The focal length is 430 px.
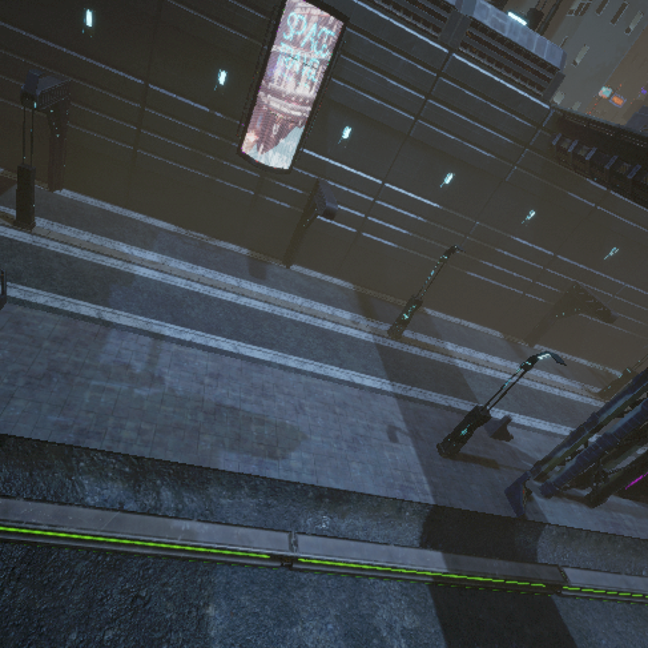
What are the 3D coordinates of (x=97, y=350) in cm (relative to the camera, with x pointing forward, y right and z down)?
(1321, -730, 88)

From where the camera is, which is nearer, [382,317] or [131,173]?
[131,173]

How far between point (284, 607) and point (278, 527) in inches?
81.7

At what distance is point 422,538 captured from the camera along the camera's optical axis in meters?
13.9

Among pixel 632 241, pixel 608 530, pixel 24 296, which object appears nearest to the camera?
pixel 24 296

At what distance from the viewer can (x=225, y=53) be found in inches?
734

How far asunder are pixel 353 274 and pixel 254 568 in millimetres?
17974

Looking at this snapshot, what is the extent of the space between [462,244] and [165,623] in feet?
75.8

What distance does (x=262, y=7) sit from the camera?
58.5 feet

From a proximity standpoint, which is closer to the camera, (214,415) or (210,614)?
(210,614)

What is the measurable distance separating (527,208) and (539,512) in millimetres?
16443

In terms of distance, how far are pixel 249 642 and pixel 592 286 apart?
2880 cm

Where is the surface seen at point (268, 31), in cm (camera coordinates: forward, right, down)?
(1828, -240, -1208)

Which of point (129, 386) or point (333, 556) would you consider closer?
point (333, 556)

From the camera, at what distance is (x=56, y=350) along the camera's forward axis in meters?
12.5

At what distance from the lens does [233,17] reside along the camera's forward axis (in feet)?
58.5

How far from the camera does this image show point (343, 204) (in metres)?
23.1

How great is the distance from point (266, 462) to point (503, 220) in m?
20.0

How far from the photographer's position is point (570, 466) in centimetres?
1647

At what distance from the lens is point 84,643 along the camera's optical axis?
26.8 feet

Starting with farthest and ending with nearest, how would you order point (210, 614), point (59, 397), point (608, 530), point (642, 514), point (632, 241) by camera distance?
point (632, 241), point (642, 514), point (608, 530), point (59, 397), point (210, 614)

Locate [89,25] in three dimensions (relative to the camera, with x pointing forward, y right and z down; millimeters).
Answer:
(17305, -9512, -11979)

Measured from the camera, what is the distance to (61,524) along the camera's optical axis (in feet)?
29.8
